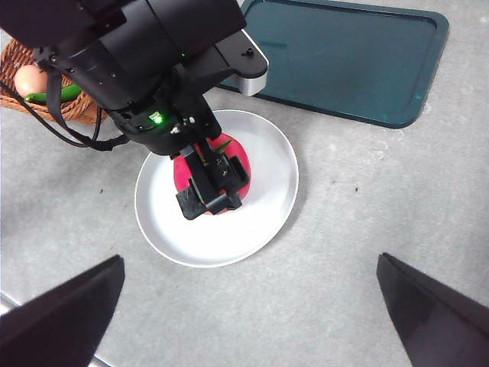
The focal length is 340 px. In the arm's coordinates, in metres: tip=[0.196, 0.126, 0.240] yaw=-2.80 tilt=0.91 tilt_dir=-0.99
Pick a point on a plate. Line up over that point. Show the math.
Plate: pixel (252, 222)
Going straight down, the gripper lands at: (321, 329)
Error right in the image ≈ -0.059 m
Error up in the image ≈ 0.102 m
Image right, in the arm's axes = (cos(yaw), sin(yaw)) = (cos(-2.80), sin(-2.80)) = (-0.942, -0.335)
Image up, in the arm's axes = (-sin(yaw), cos(yaw)) = (0.335, -0.942)
Move = error right · image right + error up · image up = -0.059 · (-0.942, -0.335) + 0.102 · (0.335, -0.942) = (0.090, -0.076) m
Goal = tip + move = (0.196, 0.126) + (0.090, -0.076) = (0.286, 0.050) m
Length of the move = √(0.090² + (-0.076)²) = 0.118 m
Lined up before the move (within 0.02 m)? 0.118 ≥ 0.02, so no
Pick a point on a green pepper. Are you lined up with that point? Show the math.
Green pepper: pixel (70, 93)
Going straight down, the gripper lands at: (321, 329)
Error right in the image ≈ -0.294 m
Error up in the image ≈ 0.289 m
Image right, in the arm's axes = (cos(yaw), sin(yaw)) = (cos(-2.80), sin(-2.80)) = (-0.942, -0.335)
Image up, in the arm's axes = (-sin(yaw), cos(yaw)) = (0.335, -0.942)
Move = error right · image right + error up · image up = -0.294 · (-0.942, -0.335) + 0.289 · (0.335, -0.942) = (0.374, -0.174) m
Goal = tip + move = (0.196, 0.126) + (0.374, -0.174) = (0.570, -0.048) m
Length of the move = √(0.374² + (-0.174)²) = 0.412 m
Lined up (within 0.02 m)? 0.412 ≥ 0.02, so no
